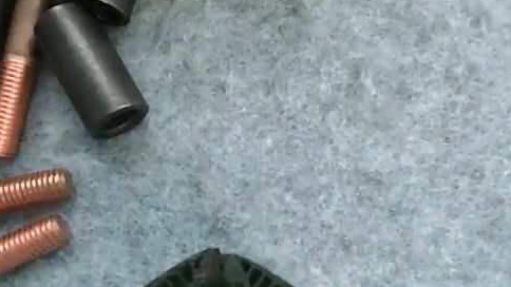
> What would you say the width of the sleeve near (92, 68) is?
0.017 m.
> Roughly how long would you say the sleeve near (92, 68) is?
0.040 m.
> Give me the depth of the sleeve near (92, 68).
0.133 m.
